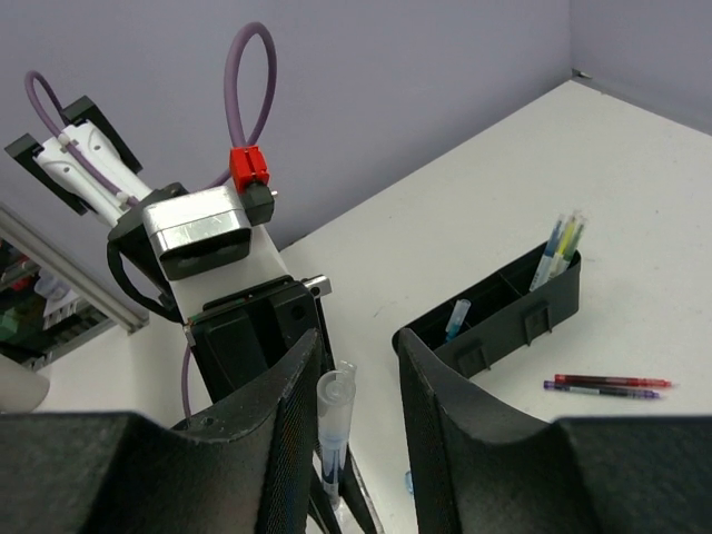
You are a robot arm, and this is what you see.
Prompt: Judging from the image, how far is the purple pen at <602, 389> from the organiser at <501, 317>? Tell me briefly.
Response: 13.9cm

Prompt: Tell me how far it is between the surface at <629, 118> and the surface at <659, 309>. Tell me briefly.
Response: I get 39.7cm.

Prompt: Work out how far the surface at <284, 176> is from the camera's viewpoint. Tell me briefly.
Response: Estimated at 81.2cm.

